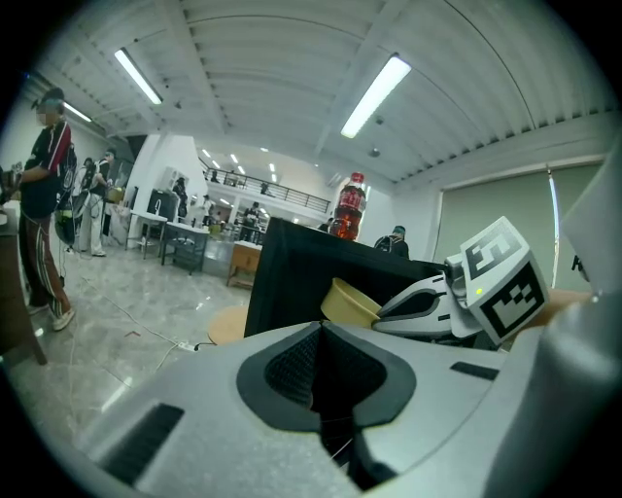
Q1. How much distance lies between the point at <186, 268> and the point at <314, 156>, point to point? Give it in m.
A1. 3.19 meters.

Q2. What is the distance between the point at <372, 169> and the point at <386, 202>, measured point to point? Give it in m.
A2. 0.82 meters.

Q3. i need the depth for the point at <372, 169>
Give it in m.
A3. 2.70 meters.

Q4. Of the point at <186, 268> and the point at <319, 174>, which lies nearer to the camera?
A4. The point at <186, 268>.

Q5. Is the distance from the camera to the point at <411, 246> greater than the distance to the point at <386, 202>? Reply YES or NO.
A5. NO.

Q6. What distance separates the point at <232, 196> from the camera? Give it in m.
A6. 3.74 meters.

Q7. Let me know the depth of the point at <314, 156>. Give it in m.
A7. 2.51 meters.

